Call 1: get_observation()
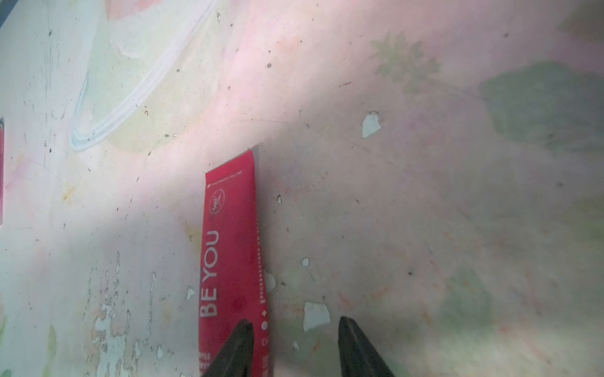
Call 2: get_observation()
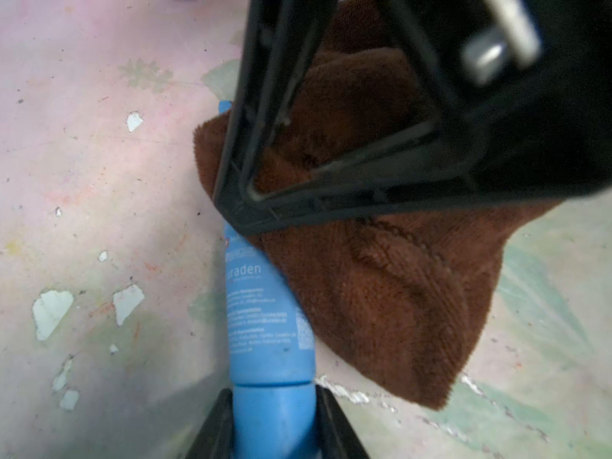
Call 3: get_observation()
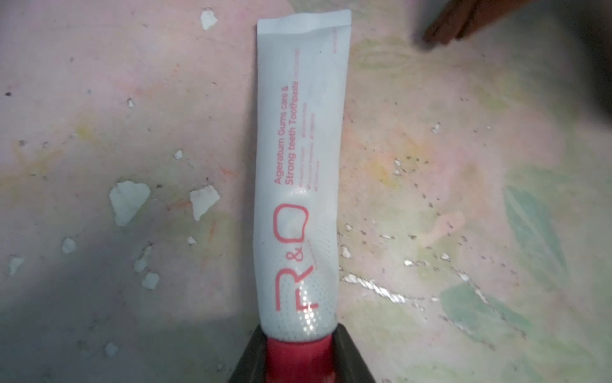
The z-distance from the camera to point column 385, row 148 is 11 cm.
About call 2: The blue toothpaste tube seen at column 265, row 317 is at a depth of 8 cm.
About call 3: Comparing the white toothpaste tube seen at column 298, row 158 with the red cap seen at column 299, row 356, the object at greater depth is the white toothpaste tube.
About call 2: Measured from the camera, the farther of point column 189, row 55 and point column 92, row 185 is point column 189, row 55.
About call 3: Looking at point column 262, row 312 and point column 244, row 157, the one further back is point column 244, row 157.
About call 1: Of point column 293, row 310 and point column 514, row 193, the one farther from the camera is point column 293, row 310.
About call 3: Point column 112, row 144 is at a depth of 10 cm.
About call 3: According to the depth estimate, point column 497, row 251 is 11 cm from the camera.
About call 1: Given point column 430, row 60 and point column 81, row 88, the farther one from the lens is point column 81, row 88.
